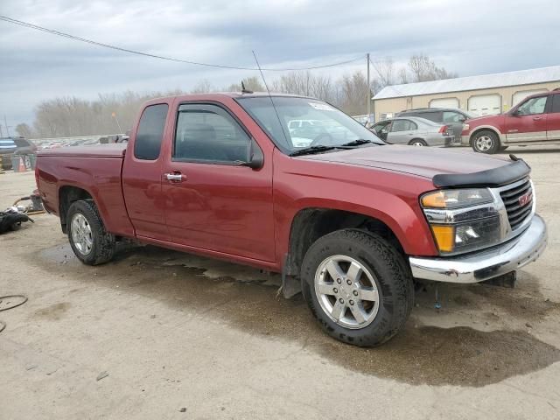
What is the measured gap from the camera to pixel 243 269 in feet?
17.2

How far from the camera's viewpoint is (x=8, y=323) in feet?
13.6

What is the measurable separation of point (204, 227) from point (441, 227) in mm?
2100

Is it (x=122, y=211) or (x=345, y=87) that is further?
(x=345, y=87)

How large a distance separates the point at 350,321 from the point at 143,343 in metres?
1.56

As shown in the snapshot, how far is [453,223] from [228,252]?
1.94 meters

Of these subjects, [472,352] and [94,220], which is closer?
[472,352]

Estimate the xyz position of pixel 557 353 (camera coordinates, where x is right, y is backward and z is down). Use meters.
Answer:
(1.83, -3.13, 0.95)

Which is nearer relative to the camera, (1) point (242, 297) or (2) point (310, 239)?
(2) point (310, 239)

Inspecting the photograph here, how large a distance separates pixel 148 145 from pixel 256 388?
2718 mm

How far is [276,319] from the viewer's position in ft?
12.8

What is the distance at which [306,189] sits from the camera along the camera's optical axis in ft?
11.2

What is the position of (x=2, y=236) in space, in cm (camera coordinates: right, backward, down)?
(-451, -774, 43)

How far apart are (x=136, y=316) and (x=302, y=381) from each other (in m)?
1.80

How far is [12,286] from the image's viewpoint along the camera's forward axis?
5168 mm

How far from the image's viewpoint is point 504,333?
3445mm

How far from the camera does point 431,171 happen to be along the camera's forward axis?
10.2ft

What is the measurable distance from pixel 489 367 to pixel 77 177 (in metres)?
4.65

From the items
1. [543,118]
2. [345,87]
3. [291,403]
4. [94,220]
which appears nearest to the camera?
[291,403]

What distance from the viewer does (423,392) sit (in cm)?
279

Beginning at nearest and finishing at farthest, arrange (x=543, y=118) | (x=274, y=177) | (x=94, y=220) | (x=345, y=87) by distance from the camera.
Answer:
(x=274, y=177) → (x=94, y=220) → (x=543, y=118) → (x=345, y=87)

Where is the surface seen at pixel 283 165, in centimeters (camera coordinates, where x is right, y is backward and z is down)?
(2, -358, -33)

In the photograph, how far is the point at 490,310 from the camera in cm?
385
